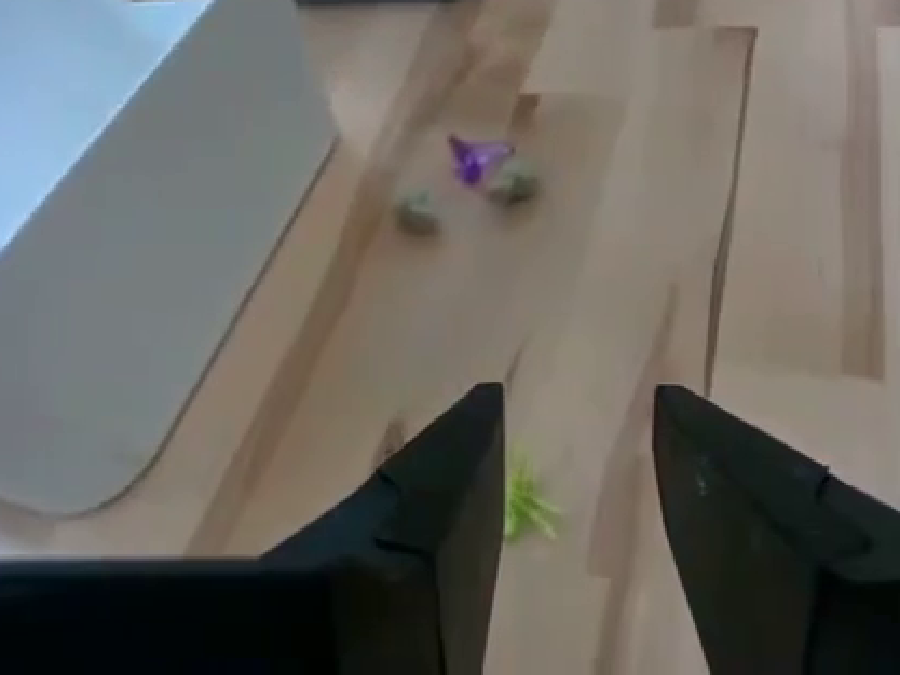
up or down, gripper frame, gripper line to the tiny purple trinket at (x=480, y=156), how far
Up by 0.014 meters.
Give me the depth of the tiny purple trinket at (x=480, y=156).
0.260 meters.
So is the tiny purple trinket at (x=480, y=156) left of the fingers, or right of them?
Left.
